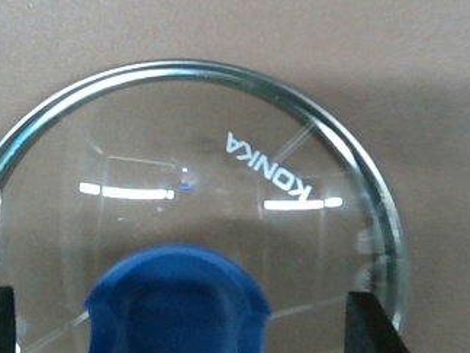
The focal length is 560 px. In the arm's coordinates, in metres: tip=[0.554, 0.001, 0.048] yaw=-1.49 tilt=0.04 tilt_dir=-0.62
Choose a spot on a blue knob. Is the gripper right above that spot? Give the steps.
Blue knob: pixel (176, 337)
Spot straight below the gripper: (181, 318)
Offset right in the image ≈ -0.001 m
Offset up in the image ≈ -0.006 m
Image right, in the arm's axes = (cos(yaw), sin(yaw)) = (cos(-1.49), sin(-1.49)) = (0.081, -0.997)
Image up, in the arm's axes = (-sin(yaw), cos(yaw)) = (0.997, 0.081)
Move = offset right × image right + offset up × image up = -0.001 × (0.081, -0.997) + (-0.006) × (0.997, 0.081) = (-0.006, 0.001) m
New position = tip + move = (0.554, 0.001) + (-0.006, 0.001) = (0.548, 0.002) m
Length of the move = √((-0.006)² + 0.001²) = 0.006 m
Lined up (within 0.02 m)? 0.006 < 0.02, so yes
